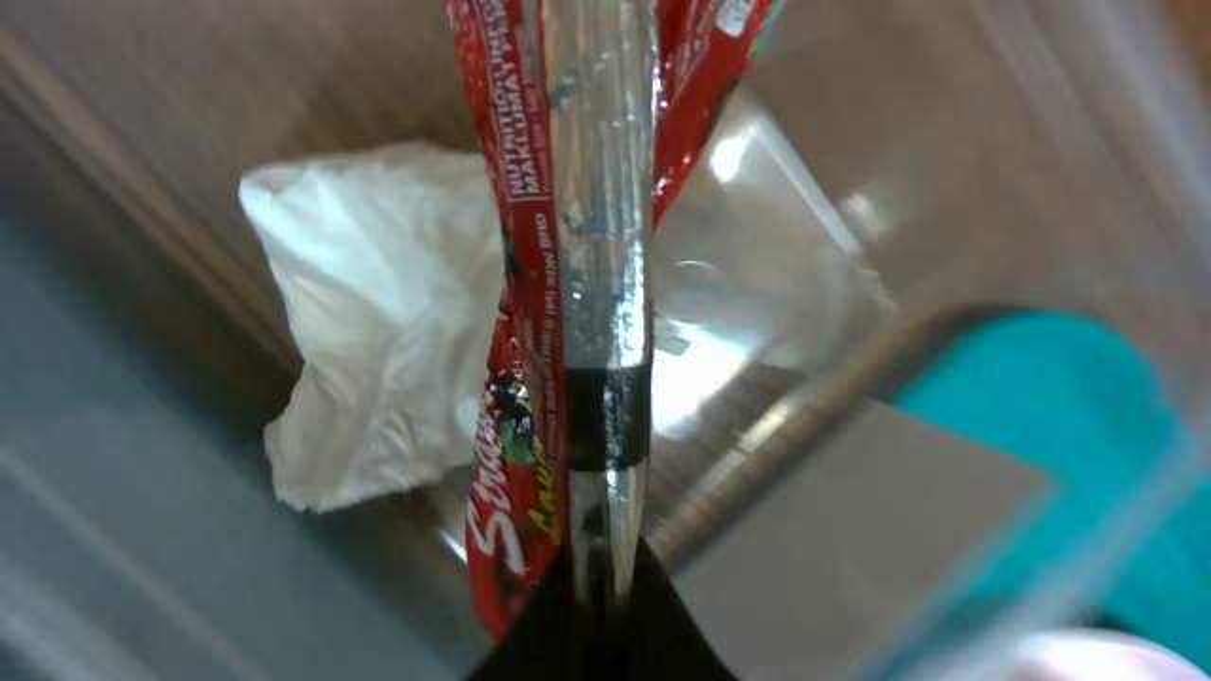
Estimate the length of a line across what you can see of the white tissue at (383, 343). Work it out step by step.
Actual size ≈ 8.7 cm
Endpoints: (364, 154), (398, 489)
Size in the image = √((398 − 364)² + (489 − 154)²) = 337 px
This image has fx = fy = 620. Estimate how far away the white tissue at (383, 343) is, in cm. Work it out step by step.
Distance from the camera = focal length × actual size ÷ size in the image = 620 × 8.7 ÷ 337 = 16.0 cm
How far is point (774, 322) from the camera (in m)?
0.20
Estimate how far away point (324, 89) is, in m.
0.17
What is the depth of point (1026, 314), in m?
0.21
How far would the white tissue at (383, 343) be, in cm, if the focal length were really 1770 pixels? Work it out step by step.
Distance from the camera = focal length × actual size ÷ size in the image = 1770 × 8.7 ÷ 337 = 45.7 cm
